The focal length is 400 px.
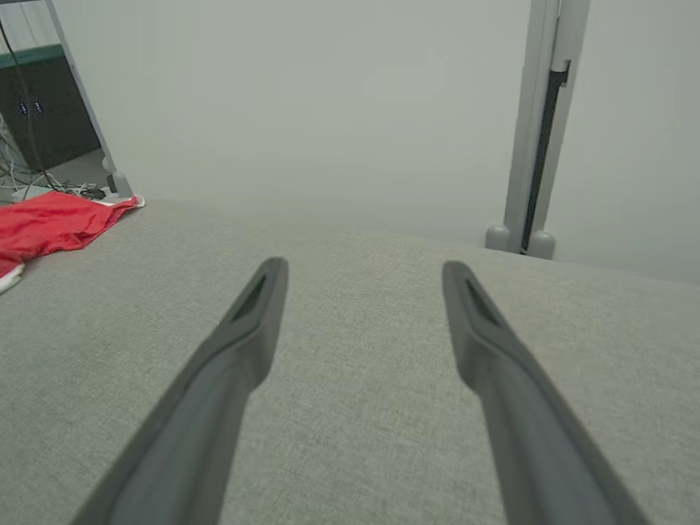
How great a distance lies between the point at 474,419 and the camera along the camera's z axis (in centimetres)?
22.5

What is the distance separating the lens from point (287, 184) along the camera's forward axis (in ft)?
2.67

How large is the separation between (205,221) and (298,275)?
19.5cm

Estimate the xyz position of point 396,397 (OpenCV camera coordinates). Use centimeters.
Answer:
(2.9, 8.2, 24.3)

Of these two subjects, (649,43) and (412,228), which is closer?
(649,43)

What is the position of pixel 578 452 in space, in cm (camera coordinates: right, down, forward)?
(3.5, 2.9, 5.8)

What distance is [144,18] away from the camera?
2.476 ft

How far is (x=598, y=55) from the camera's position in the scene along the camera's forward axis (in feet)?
1.52

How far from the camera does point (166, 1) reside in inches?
27.99

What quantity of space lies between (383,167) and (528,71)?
0.897ft

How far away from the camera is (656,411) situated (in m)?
0.22

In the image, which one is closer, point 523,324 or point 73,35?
point 523,324

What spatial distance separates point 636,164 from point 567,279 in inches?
11.80

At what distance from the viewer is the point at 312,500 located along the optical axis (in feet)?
0.66

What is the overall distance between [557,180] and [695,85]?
19.5 centimetres

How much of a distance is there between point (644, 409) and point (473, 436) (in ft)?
0.34

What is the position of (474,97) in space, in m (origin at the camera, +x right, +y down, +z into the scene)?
(0.183, -0.244, 0.559)

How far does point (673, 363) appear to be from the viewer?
24.5cm

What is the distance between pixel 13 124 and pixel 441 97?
2099 mm

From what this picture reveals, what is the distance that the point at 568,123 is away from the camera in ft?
1.71

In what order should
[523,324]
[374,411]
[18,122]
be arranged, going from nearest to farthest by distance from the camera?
[374,411] → [523,324] → [18,122]

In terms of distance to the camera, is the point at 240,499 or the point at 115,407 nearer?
the point at 240,499

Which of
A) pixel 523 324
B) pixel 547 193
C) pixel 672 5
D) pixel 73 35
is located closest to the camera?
pixel 523 324
